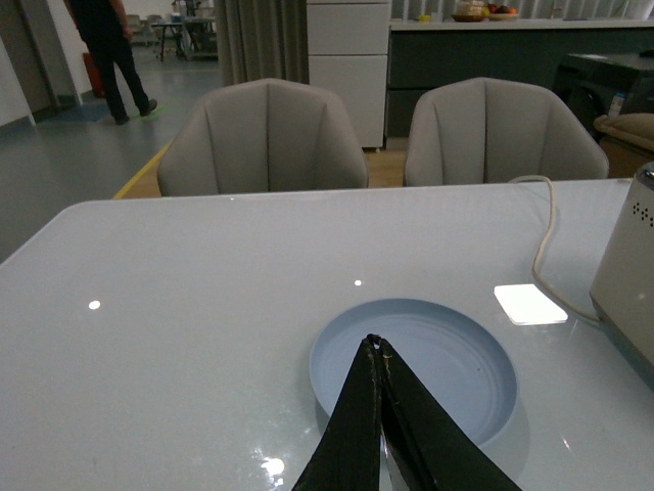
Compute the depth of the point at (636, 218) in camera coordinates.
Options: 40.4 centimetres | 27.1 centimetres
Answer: 40.4 centimetres
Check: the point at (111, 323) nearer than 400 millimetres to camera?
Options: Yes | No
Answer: No
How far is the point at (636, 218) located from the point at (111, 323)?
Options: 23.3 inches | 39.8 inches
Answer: 23.3 inches
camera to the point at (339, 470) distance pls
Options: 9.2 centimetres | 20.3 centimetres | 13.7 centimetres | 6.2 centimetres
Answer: 6.2 centimetres
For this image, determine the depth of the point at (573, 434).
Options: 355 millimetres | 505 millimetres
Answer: 355 millimetres
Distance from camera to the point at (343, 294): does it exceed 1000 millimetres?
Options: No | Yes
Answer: No
